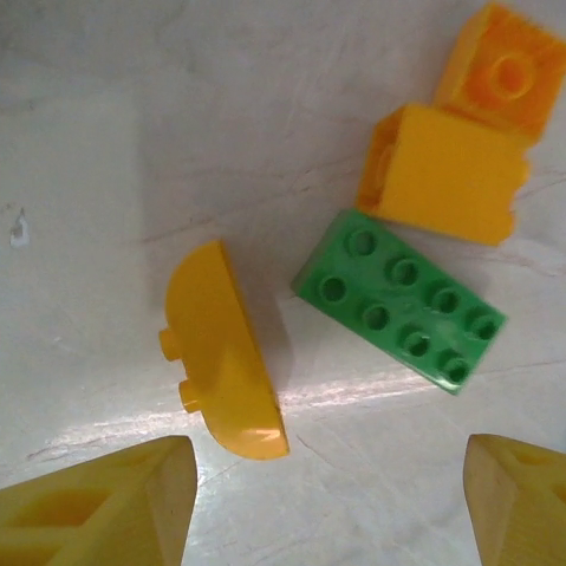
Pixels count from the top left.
Q1. Taking the top-left corner as the origin, which would have the minimum y pixel coordinate, the green lego at x=364, y=278 or the yellow brick at x=443, y=174?
(A) the yellow brick (B) the green lego
A1. (A) the yellow brick

Q2. If you convert top-origin pixel y to y-up coordinates using y' = height - y, which has the smaller y', the green lego at x=364, y=278 or the yellow brick at x=443, y=174?
(A) the yellow brick (B) the green lego
A2. (B) the green lego

